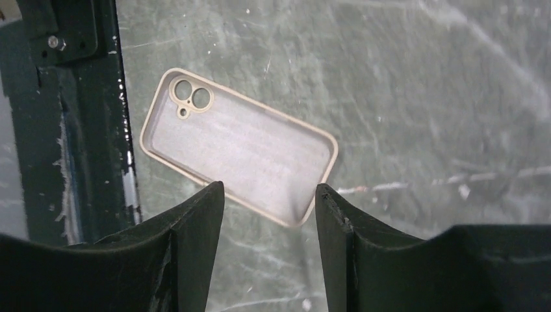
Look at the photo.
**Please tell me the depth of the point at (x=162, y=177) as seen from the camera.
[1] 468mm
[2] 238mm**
2

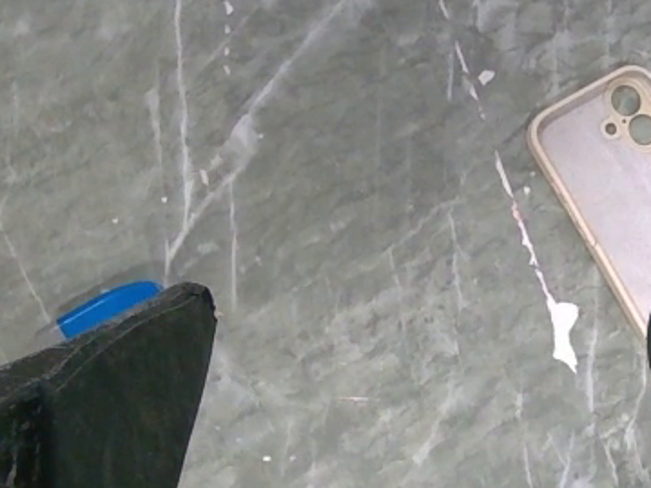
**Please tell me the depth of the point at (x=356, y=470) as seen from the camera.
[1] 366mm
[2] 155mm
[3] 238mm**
1

